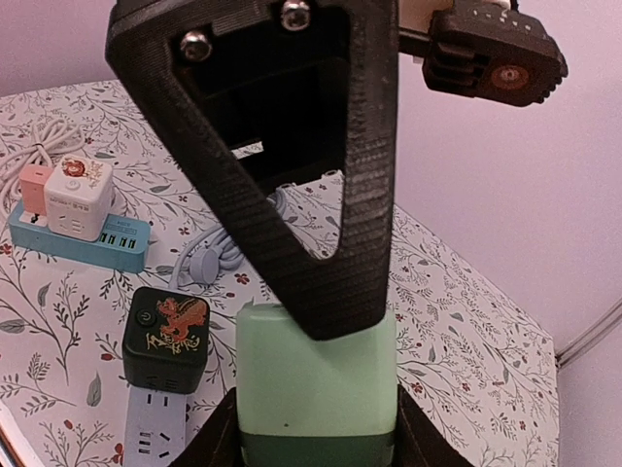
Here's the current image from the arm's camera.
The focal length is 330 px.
Operator: Tell me how far into the scene the spot at column 76, row 345 sits, measured from the camera. [cm]
Robot: around 22.3 centimetres
Operator: Please report the distance between the lens and the pale green plug block at column 316, row 374. [cm]
Robot: around 7.1 centimetres
Operator: Tell me if the spot at column 129, row 432 is nearer to the camera than 11 centimetres. True or false?
Robot: false
Operator: What is the Euclidean distance between the pale green plug block at column 316, row 374 and the spot at column 268, row 350 in cm?
Robot: around 1.2 centimetres
Operator: Quick one: depth of the spot at column 501, row 391 in cm?
Robot: around 39.9 centimetres
Operator: How much distance separates the camera from the spot at column 173, row 375 in cm?
Robot: around 19.2 centimetres
